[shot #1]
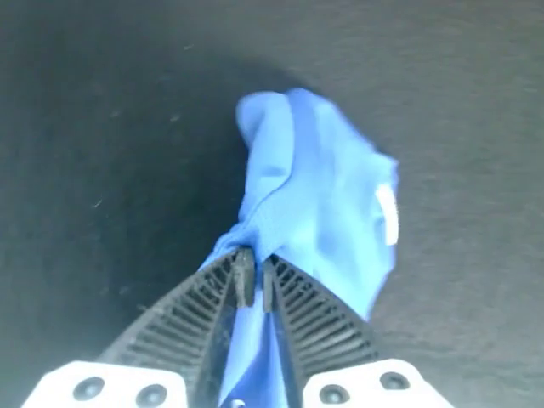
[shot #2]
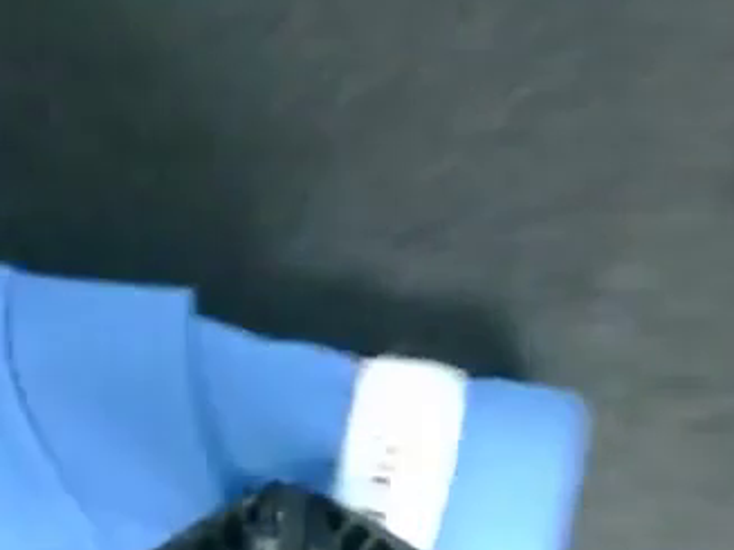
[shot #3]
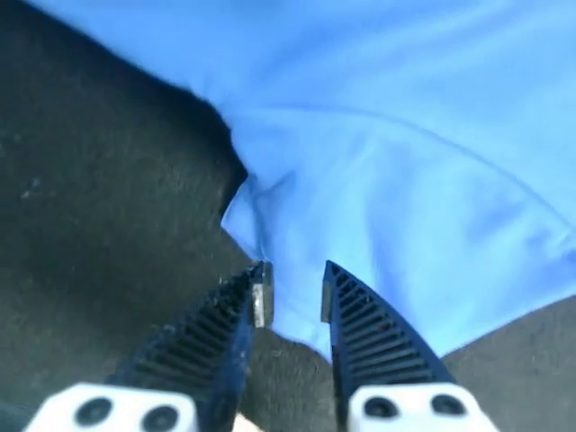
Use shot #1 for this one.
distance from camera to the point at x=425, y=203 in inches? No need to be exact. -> 9 in
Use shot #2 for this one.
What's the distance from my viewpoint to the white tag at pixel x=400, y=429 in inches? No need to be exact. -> 5 in
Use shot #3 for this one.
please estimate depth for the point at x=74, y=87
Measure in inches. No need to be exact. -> 5 in
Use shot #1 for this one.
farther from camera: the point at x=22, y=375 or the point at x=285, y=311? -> the point at x=22, y=375
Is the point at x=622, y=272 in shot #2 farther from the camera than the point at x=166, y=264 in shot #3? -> no
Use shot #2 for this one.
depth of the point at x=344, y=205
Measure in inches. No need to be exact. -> 5 in
